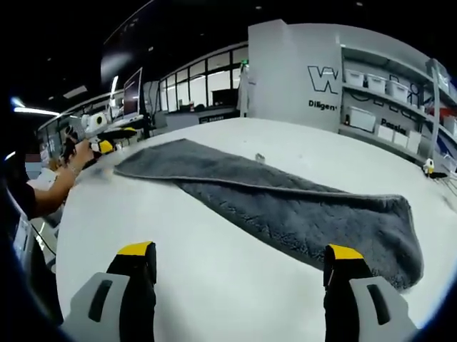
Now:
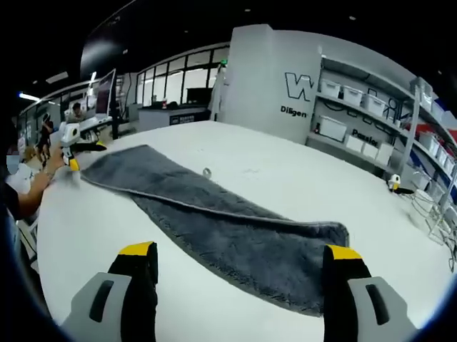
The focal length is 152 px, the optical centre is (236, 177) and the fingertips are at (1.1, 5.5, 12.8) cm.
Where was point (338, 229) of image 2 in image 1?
[401, 203]
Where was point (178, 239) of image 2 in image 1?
[248, 222]
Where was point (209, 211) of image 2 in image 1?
[278, 190]
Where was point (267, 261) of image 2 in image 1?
[350, 238]
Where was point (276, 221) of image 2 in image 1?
[349, 196]
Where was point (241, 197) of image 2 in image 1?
[305, 178]
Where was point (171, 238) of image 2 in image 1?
[234, 222]
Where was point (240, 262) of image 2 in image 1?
[325, 241]
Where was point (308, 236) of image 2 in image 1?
[378, 210]
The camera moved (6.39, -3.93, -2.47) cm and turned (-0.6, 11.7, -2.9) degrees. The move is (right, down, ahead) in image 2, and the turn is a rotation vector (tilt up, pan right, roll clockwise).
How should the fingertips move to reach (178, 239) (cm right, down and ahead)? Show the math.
In image 1: (248, 222)
Lens distortion: too large to triangulate
Depth by eye ≈ 20.4 cm
Right of the camera ≈ -8.9 cm
Down from the camera ≈ 9.3 cm
From the fingertips = (right, down, depth) − fingertips = (-8.9, 9.3, 20.4) − (1.1, 5.5, 12.8) = (-10.0, 3.8, 7.6) cm
Is that point where the fingertips would close? no
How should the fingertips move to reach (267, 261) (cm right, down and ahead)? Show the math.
In image 1: (350, 238)
Lens distortion: too large to triangulate
Depth by eye ≈ 18.8 cm
Right of the camera ≈ 4.3 cm
Down from the camera ≈ 12.0 cm
From the fingertips = (right, down, depth) − fingertips = (4.3, 12.0, 18.8) − (1.1, 5.5, 12.8) = (3.2, 6.5, 6.0) cm
Is that point where the fingertips would close? no
